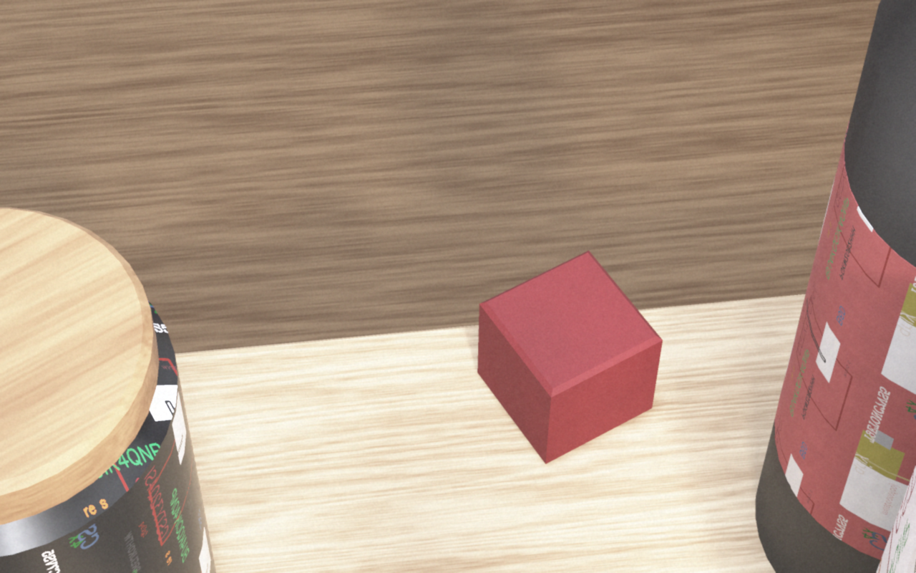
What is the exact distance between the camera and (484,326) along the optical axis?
0.545 m

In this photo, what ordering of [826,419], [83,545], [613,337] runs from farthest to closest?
1. [613,337]
2. [826,419]
3. [83,545]

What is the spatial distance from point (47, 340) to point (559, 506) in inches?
6.97

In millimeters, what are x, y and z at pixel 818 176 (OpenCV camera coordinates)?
(277, -85, 1492)

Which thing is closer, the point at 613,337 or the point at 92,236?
the point at 92,236

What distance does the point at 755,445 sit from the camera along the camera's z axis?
55.5 cm

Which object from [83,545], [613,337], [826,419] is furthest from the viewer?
[613,337]

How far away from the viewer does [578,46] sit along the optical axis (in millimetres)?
1573

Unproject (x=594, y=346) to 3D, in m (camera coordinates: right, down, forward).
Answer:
(0.037, 0.016, 0.531)

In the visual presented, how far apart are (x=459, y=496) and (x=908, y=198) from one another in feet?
0.630

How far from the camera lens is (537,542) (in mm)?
536

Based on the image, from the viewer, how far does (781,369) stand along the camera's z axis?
57.2 cm

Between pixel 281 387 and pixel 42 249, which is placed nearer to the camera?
pixel 42 249

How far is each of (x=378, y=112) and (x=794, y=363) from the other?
1069mm

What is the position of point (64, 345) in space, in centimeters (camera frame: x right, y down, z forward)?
(-8.5, 1.3, 42.0)

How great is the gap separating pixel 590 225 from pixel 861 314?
1.032m

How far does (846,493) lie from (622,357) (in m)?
0.080

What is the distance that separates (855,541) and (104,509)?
190 millimetres

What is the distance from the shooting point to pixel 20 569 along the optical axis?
0.417 metres

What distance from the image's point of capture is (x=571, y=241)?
1.451 m

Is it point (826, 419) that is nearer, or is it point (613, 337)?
point (826, 419)

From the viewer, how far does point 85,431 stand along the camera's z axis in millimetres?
406

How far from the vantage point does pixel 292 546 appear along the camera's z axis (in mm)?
535
